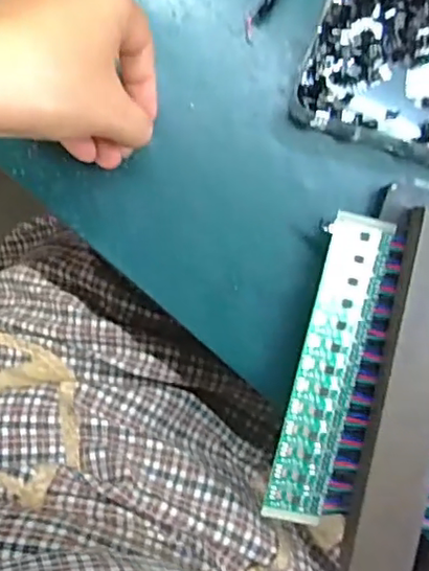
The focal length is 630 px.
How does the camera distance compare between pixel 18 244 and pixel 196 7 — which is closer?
pixel 196 7

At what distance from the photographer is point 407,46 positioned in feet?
1.161

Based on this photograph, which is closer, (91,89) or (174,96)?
(91,89)

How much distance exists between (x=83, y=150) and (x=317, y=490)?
0.724ft

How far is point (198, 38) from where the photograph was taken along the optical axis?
0.355 meters

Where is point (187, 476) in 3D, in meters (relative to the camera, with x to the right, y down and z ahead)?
(-0.017, 0.117, 0.384)

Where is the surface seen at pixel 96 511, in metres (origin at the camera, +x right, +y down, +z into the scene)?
(-0.067, 0.130, 0.353)

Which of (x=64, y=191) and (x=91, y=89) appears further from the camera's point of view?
(x=64, y=191)

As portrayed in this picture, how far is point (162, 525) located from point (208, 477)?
40 millimetres

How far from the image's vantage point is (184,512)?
1.193ft

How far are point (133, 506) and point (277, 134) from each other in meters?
0.225

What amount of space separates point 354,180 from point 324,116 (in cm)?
3.8

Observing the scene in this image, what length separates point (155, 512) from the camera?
35.9 centimetres

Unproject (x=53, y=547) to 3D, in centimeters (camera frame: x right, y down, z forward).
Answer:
(-8.4, 13.8, 32.0)

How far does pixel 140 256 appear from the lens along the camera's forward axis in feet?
1.154

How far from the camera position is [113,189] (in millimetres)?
350

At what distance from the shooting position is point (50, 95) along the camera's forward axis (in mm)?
253

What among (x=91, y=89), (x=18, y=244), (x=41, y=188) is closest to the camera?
(x=91, y=89)

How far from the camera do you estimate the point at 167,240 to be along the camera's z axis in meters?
0.352

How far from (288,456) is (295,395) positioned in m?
0.033

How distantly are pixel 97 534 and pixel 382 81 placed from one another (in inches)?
11.48

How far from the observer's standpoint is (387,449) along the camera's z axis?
0.325m

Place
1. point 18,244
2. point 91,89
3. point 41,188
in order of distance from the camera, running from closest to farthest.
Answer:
point 91,89 → point 41,188 → point 18,244
